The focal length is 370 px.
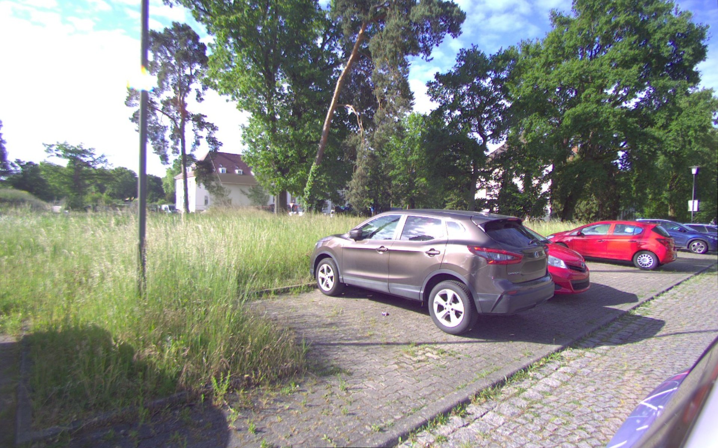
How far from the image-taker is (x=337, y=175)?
3214 centimetres

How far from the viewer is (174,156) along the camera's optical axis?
43.8m

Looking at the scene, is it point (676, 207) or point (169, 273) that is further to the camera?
point (676, 207)

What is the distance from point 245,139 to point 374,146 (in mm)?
11919

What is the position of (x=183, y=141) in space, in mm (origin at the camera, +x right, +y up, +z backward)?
(-19154, 8471, -41649)

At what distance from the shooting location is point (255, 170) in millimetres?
33361

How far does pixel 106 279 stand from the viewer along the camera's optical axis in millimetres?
3353

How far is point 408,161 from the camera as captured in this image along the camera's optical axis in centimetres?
5695

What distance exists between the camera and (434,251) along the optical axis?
16.5 feet

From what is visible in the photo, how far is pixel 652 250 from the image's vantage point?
37.8 ft

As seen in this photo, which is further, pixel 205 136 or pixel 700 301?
pixel 205 136

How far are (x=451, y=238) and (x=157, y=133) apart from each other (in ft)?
148

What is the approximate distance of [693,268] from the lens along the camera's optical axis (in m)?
12.0

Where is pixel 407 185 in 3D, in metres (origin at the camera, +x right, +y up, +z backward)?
(8.58, 5.25, -59.33)

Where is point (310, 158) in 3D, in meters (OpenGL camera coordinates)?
(-3.77, 5.08, -31.83)

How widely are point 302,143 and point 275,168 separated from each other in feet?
11.9

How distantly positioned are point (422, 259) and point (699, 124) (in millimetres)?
41780

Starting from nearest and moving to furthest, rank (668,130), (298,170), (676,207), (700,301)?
(700,301), (298,170), (668,130), (676,207)

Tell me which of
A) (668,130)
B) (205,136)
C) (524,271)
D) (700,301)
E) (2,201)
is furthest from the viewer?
(2,201)

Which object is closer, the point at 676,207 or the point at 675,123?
the point at 675,123

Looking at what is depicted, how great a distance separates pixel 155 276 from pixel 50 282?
1382 mm

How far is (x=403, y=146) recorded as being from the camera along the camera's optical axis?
205 ft

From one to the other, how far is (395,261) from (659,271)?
999 centimetres
